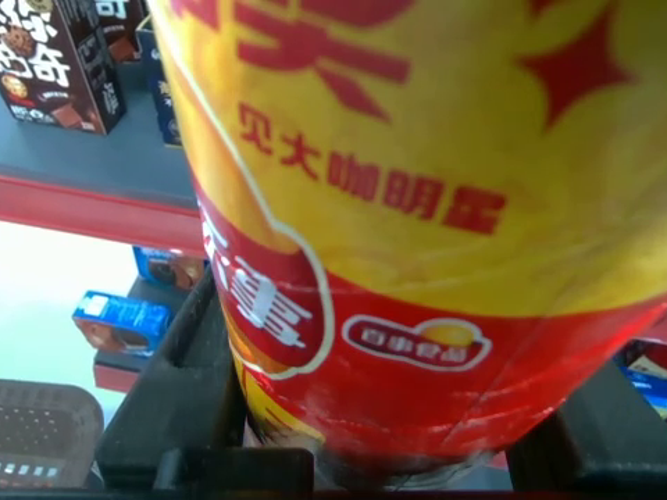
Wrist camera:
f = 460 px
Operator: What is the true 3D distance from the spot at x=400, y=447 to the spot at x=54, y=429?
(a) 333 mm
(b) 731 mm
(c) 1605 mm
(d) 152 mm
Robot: (a)
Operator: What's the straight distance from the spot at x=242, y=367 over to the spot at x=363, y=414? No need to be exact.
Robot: 21 mm
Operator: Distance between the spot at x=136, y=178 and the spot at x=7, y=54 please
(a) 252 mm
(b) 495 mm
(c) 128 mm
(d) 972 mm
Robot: (c)
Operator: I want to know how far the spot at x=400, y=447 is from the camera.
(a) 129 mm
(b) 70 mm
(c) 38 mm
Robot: (b)
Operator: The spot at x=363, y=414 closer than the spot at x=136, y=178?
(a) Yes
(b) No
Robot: (a)
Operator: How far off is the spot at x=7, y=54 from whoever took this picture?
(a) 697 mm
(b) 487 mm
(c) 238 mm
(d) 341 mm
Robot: (d)
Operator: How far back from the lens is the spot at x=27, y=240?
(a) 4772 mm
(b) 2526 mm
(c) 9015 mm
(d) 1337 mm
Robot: (d)
